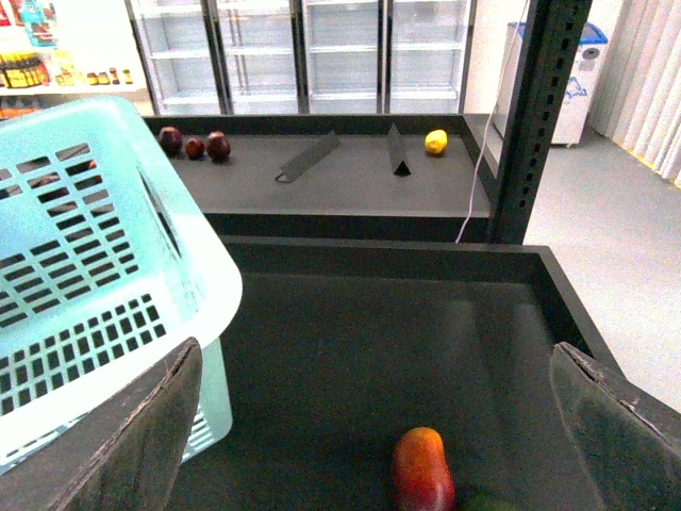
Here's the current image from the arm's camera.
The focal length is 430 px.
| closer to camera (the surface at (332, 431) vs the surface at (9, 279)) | surface at (9, 279) |
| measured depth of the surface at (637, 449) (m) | 0.074 |
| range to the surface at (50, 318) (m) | 0.418 |
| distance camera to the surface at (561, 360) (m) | 0.096 |
